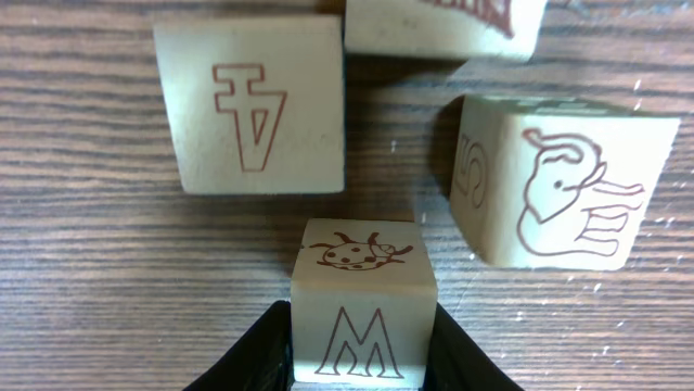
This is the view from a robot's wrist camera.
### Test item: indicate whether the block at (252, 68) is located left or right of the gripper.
Left

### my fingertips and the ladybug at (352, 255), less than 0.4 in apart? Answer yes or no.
No

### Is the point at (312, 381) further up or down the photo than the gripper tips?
Down

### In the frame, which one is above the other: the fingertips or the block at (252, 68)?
The block at (252, 68)

